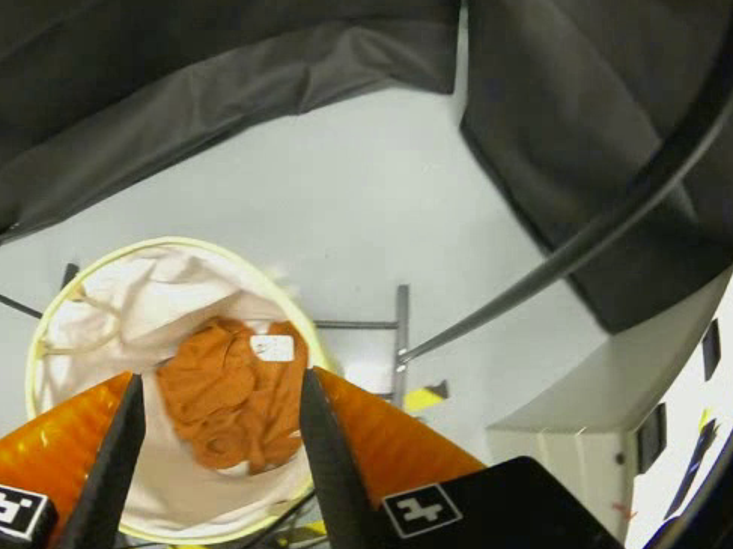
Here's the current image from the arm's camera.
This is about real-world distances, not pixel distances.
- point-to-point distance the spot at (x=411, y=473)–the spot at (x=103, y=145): 104.8cm
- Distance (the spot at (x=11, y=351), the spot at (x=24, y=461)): 106.5cm
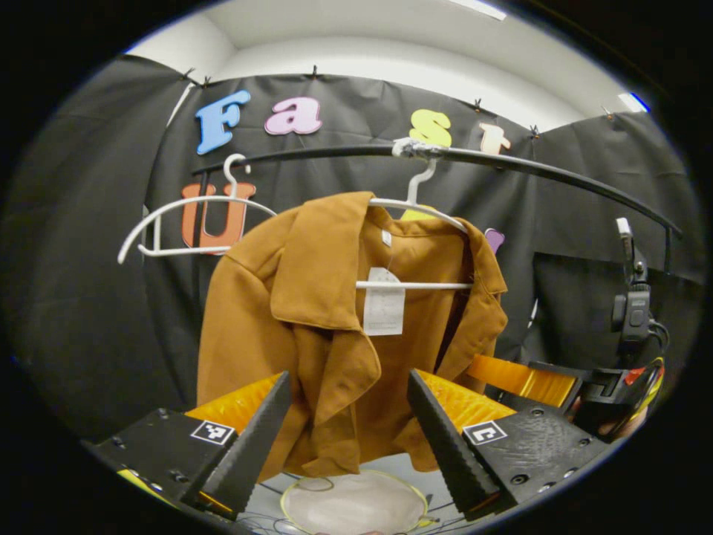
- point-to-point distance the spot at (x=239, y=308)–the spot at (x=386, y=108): 95.4cm
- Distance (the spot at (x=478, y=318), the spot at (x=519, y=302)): 80.0cm
